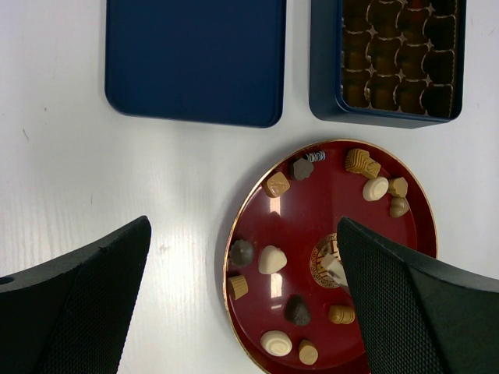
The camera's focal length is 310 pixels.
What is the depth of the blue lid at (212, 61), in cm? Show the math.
True size ~ 19.1 cm
Edges: (106, 59), (283, 63)
Apparent size = sqrt((283 - 106)**2 + (63 - 59)**2) = 177 px
Depth = focal length * true size / apparent size = 310 * 19.1 / 177 = 33.5 cm
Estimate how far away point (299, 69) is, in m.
0.368
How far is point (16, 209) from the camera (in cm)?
27.9
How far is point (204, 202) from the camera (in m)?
0.335
